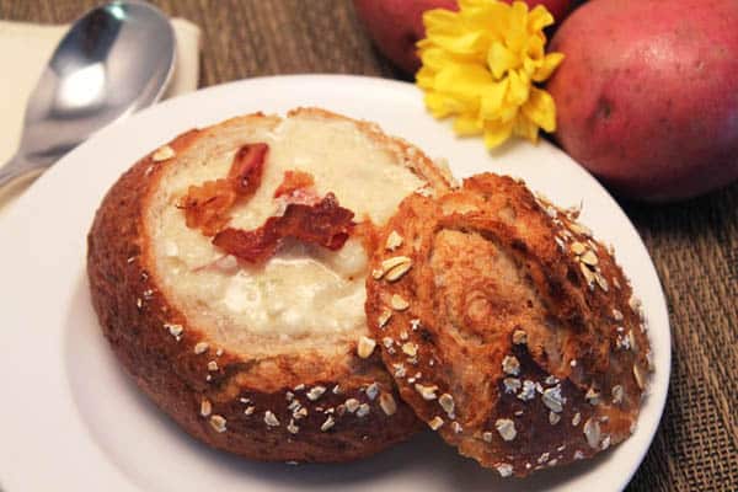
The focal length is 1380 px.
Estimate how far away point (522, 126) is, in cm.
53.4
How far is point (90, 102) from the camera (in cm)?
58.0
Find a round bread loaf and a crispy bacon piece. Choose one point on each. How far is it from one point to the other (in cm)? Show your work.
Round bread loaf: at (252, 309), depth ≈ 44.7 cm
Crispy bacon piece: at (290, 225), depth ≈ 45.3 cm
Gap in the image plane ≈ 3.0 cm
Depth gap = 45.3 - 44.7 = 0.6 cm
Distance = sqrt(gap in the image plane^2 + depth gap^2) = sqrt(3.0^2 + 0.6^2) = 3.1 cm
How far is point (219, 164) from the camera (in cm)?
48.7
